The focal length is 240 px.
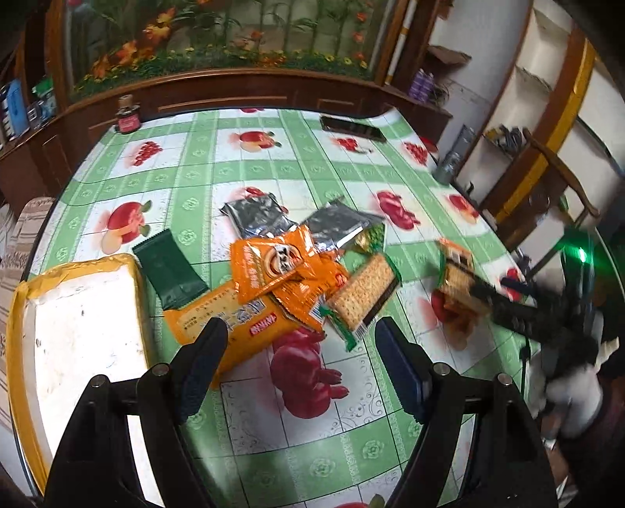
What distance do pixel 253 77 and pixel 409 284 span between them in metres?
1.19

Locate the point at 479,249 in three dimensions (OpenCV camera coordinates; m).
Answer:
(0.326, -0.013, 0.351)

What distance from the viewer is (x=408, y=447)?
16.0 centimetres

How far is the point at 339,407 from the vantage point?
0.18 m

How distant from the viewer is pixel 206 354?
0.08m

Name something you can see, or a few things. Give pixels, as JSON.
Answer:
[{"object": "yellow-edged box", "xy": [78, 313]}]

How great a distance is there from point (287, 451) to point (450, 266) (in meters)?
0.27

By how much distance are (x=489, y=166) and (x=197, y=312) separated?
1.62 meters

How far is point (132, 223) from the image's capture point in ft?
0.84

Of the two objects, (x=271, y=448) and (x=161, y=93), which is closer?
(x=271, y=448)

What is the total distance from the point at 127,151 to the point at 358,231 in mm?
454

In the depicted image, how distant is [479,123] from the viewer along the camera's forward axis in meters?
1.07

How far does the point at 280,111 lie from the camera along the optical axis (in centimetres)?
51.7

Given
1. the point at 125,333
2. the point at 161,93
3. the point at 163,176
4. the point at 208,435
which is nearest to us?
the point at 208,435

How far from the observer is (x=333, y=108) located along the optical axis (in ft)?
4.02

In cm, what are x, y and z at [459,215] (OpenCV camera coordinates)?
(31.6, -8.0, 39.9)

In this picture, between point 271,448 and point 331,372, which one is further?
point 331,372

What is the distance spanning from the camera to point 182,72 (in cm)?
80.4
